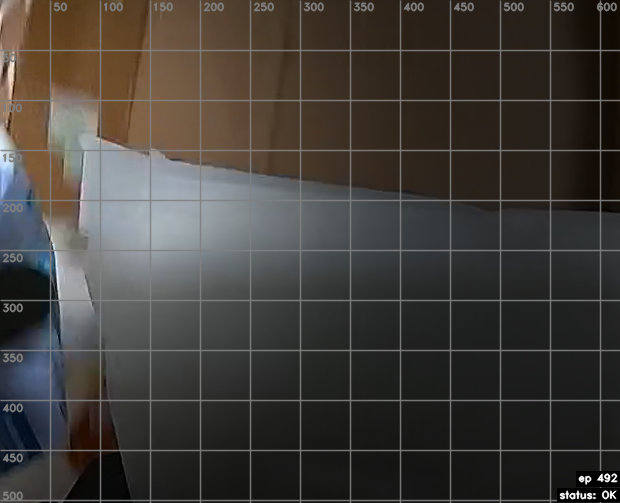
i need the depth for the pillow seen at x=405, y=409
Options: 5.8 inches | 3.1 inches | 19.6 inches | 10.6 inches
3.1 inches
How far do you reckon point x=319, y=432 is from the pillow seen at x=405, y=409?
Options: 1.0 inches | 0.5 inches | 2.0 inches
0.5 inches
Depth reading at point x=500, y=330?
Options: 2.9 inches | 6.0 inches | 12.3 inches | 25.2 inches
2.9 inches
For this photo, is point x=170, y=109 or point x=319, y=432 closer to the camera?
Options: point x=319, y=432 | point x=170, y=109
point x=319, y=432
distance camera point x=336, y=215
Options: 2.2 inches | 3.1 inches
3.1 inches
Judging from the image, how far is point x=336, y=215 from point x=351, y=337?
0.6 inches
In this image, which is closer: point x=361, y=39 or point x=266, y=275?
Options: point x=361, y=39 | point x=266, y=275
point x=266, y=275
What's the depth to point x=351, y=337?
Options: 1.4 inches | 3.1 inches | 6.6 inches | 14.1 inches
3.1 inches
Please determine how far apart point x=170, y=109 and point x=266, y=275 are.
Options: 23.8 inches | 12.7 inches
12.7 inches
